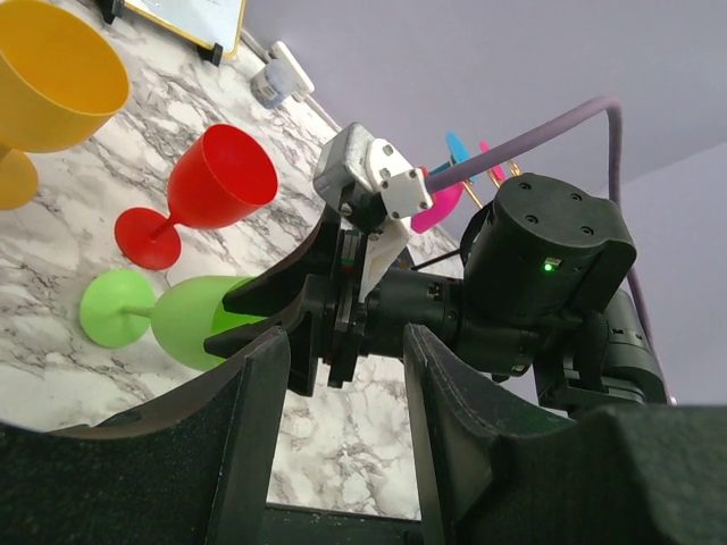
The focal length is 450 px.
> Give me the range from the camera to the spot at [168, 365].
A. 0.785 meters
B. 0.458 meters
B
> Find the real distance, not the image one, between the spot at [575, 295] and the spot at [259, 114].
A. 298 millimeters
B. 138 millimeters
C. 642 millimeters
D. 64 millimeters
C
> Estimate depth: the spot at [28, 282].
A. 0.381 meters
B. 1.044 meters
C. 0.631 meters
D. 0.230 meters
A
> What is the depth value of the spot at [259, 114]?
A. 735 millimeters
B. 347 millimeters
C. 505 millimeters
A
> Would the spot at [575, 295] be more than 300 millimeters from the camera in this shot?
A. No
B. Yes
A
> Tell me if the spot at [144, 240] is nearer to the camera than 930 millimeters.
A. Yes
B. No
A
